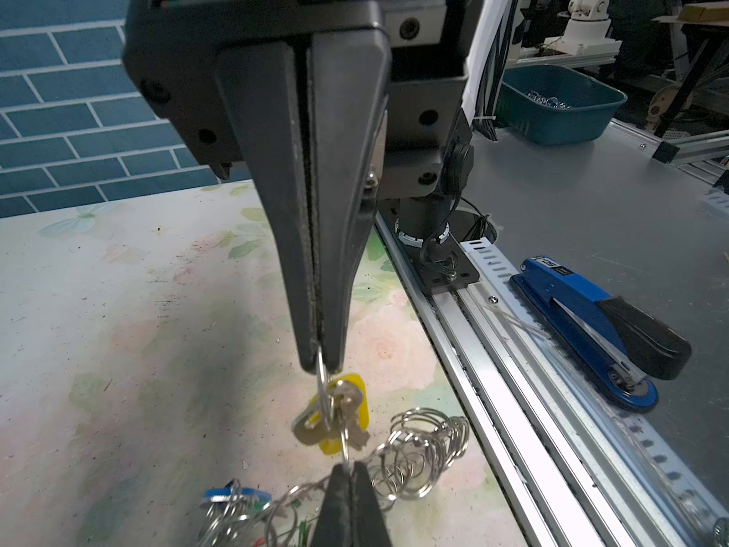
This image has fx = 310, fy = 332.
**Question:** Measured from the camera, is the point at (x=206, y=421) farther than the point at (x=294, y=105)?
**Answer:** yep

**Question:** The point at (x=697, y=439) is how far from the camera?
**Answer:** 9.7 inches

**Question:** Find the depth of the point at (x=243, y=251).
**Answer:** 16.3 inches

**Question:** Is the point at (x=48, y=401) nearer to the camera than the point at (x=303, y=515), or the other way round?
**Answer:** the point at (x=303, y=515)

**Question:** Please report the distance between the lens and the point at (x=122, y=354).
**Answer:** 11.7 inches

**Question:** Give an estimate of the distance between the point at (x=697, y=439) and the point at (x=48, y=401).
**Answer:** 21.9 inches

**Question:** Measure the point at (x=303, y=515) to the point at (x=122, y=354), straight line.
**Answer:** 9.6 inches

